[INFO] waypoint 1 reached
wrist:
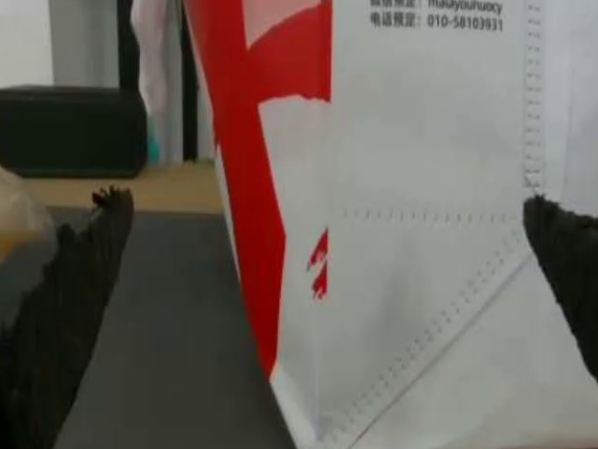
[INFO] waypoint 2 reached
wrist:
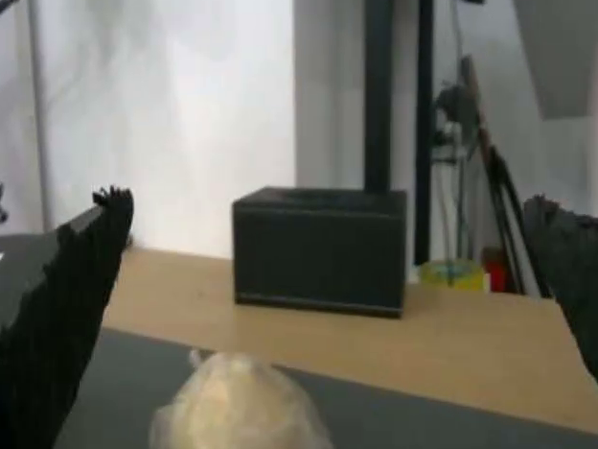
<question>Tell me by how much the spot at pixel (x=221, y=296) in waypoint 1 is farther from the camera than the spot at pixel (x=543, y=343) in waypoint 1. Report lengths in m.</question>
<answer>about 0.155 meters</answer>
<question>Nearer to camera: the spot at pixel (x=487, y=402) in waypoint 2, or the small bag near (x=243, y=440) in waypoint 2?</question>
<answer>the small bag near (x=243, y=440) in waypoint 2</answer>
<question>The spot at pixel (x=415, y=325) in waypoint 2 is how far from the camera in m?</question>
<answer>about 0.497 meters</answer>
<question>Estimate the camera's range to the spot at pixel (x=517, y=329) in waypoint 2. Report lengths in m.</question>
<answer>about 0.499 meters</answer>
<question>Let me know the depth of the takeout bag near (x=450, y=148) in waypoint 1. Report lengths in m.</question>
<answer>about 0.195 meters</answer>
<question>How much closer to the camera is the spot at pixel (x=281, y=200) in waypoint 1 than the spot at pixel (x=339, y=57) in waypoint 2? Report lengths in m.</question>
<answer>0.602 meters</answer>
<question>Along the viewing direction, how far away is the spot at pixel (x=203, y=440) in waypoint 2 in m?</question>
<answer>about 0.259 meters</answer>
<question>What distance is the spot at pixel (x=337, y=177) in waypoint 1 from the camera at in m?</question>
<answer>about 0.194 meters</answer>
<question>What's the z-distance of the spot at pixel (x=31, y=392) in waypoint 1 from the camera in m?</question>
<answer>about 0.081 meters</answer>
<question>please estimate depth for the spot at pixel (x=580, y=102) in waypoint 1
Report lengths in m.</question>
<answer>about 0.200 meters</answer>
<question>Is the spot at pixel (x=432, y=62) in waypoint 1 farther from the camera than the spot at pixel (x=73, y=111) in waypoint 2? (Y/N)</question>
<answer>N</answer>
